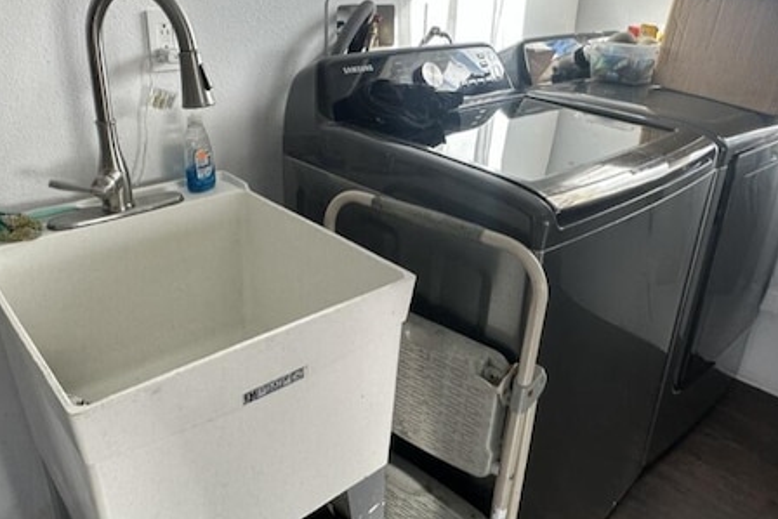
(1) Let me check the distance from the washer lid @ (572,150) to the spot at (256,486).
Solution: about 0.88 m
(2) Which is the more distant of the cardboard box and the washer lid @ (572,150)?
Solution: the cardboard box
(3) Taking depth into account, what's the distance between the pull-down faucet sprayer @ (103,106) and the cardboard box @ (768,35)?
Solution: about 1.47 m
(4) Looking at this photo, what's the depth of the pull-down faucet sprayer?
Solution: about 1.31 m
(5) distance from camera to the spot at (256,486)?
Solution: about 1.07 m
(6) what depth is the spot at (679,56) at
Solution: about 1.92 m
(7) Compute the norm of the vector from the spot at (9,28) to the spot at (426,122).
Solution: about 0.79 m
